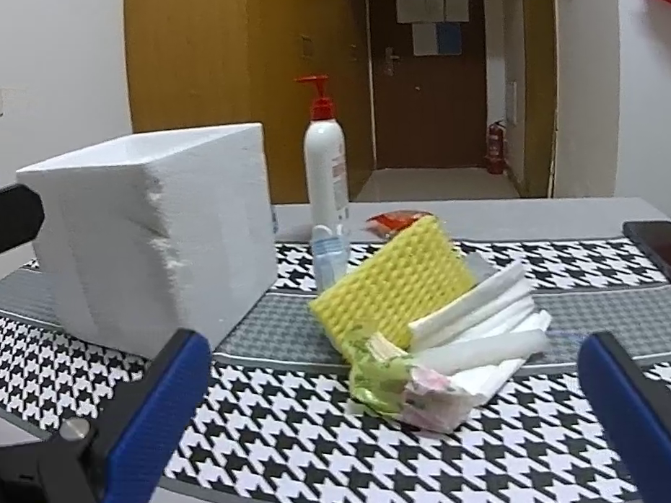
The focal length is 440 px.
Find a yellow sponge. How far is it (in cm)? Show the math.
Location: (414, 273)
Edges: (334, 344), (456, 249)
Apparent size = sqrt((456 - 334)^2 + (344 - 249)^2) = 155 px
Real size: about 11.2 cm
Depth = focal length * real size / apparent size = 440 * 11.2 / 155 = 31.8 cm
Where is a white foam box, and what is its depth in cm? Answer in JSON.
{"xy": [154, 240], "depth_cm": 26.6}
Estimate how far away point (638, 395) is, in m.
0.077
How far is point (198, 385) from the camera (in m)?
0.098
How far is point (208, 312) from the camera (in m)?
0.319
